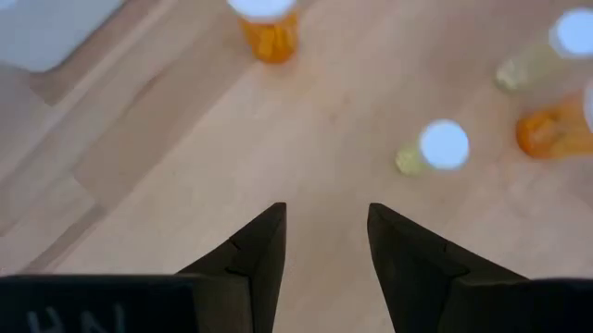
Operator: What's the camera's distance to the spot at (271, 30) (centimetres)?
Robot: The camera is 18.9 cm from the spot at (271, 30).
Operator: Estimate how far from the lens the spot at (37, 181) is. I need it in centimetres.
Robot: Around 22.8 cm.
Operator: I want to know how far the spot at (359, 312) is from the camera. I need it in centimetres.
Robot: That's 21.5 cm.
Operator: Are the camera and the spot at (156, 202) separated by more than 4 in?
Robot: Yes
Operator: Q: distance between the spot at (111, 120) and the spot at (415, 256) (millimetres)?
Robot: It's about 246 mm.
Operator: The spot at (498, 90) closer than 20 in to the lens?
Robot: Yes
